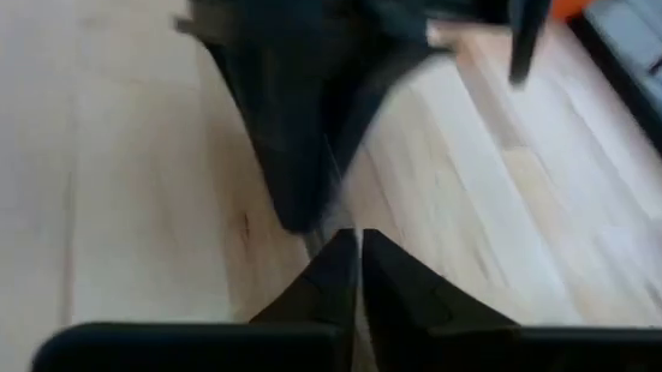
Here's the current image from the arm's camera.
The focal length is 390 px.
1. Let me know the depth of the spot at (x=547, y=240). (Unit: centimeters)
22.3 centimeters
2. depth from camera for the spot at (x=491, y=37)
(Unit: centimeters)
31.9 centimeters
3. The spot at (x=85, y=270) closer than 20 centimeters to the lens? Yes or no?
Yes
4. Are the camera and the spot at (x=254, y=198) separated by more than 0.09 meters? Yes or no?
Yes
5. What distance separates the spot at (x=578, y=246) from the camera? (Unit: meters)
0.235 meters
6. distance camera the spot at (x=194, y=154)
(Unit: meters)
0.149 meters
